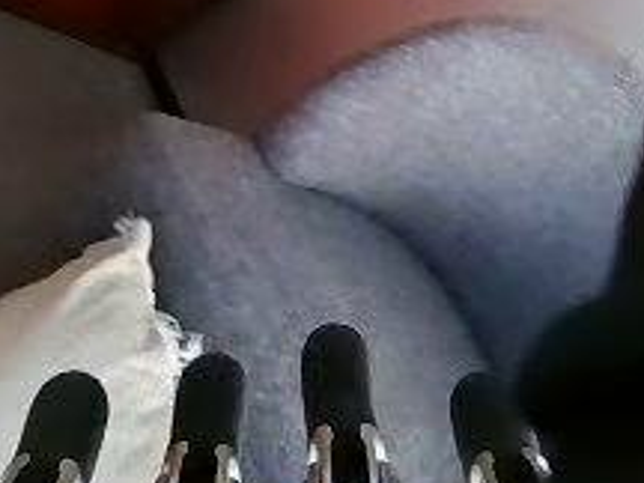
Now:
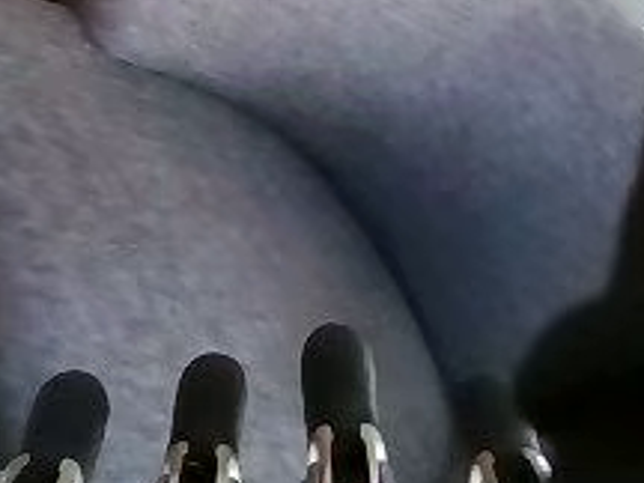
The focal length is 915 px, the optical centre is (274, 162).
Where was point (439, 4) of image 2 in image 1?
[547, 130]
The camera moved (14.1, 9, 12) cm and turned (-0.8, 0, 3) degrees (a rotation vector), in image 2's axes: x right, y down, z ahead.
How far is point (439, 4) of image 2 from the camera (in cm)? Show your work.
In image 1: (547, 130)
Lens distortion: small
Corrected for the turn = (547, 130) rotated by (0.8, 0, -3) degrees = (545, 103)
Disparity in x = 545 − 439 = 106 px
Pixels from centre = 545 − 274 = 271 px
Depth = (focal length × move right − pixels from centre × move ahead) / disparity = (915 × 14.1 − 271 × 12) / 106 = (12901.5 − 3252) / 106 = 9649.5 / 106 = 91.0 cm
